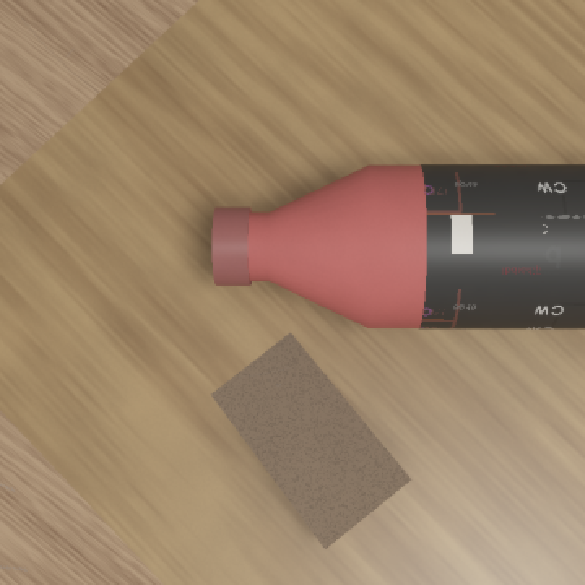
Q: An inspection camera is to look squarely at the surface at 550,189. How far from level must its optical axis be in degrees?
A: 61
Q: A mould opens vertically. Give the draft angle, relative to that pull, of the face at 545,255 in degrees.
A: 72
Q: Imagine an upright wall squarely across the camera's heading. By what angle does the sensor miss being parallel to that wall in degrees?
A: 80
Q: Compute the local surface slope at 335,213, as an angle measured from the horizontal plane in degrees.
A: 30
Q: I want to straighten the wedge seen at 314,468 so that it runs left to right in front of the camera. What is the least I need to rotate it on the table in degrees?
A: 52
